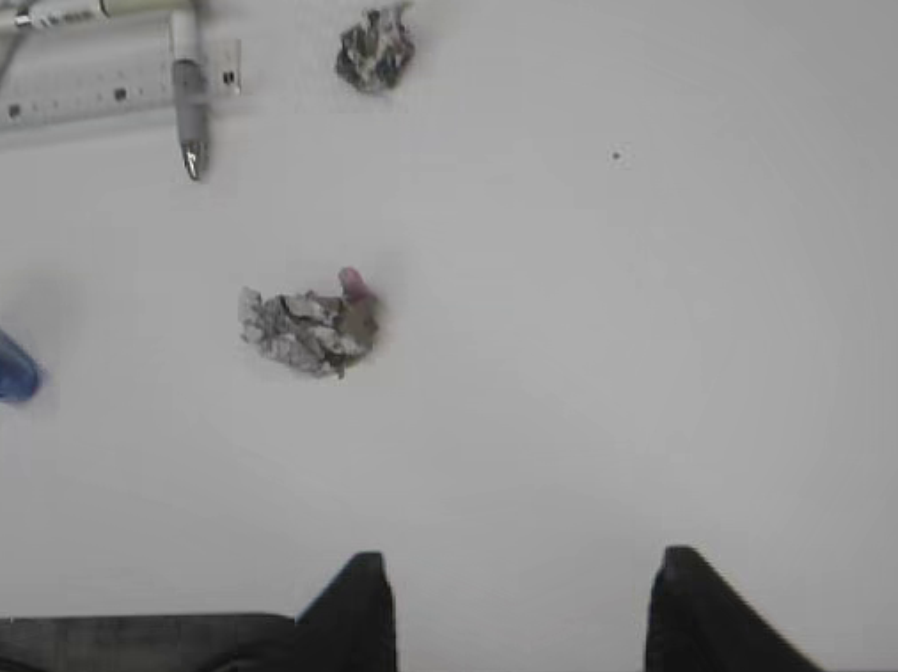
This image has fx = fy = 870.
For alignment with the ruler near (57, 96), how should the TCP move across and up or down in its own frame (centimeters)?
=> 20.1 left, 3.1 up
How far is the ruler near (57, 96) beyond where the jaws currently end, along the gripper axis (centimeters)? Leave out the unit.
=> 32.2
